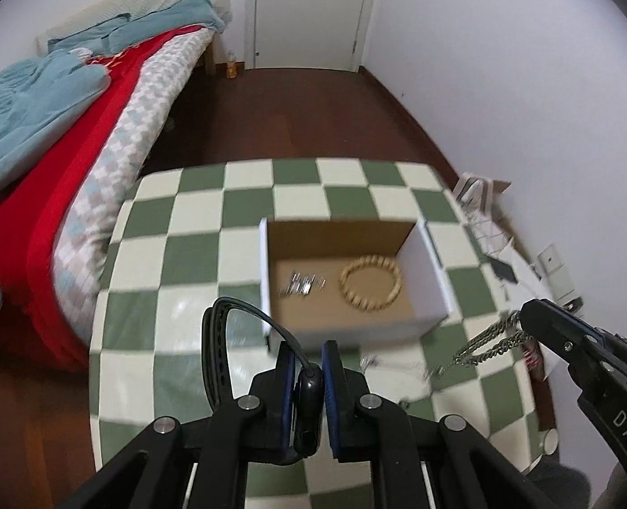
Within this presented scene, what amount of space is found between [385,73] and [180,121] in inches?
54.61

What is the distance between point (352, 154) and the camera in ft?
3.974

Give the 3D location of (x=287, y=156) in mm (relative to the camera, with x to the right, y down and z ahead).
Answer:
(-112, -428, 1142)

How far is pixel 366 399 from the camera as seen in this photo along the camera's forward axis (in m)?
0.074

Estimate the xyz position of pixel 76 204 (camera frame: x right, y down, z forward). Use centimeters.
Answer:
(-37.6, -9.0, 31.4)

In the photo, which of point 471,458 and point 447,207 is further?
point 447,207

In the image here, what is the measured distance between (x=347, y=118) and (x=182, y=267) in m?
1.400

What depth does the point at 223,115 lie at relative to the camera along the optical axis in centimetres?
131.4

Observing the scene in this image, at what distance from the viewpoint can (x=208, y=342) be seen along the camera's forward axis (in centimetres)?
11.2

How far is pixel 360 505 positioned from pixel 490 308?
30.5 centimetres

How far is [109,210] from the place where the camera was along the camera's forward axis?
0.367 meters

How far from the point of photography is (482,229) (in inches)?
30.46

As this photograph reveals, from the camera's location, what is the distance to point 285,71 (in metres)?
1.806

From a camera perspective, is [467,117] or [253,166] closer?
[253,166]

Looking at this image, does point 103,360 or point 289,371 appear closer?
point 289,371

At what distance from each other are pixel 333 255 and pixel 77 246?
37.0 cm

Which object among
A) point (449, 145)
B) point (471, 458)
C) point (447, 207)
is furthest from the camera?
point (449, 145)

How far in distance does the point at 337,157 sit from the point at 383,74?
104.1cm

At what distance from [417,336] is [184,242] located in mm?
309

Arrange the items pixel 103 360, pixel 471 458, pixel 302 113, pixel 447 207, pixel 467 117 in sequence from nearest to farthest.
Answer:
pixel 471 458, pixel 103 360, pixel 447 207, pixel 467 117, pixel 302 113

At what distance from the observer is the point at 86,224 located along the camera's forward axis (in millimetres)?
318

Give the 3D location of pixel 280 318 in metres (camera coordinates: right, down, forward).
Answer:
(-0.036, 0.068, 0.288)

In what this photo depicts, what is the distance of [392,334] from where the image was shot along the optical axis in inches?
10.30
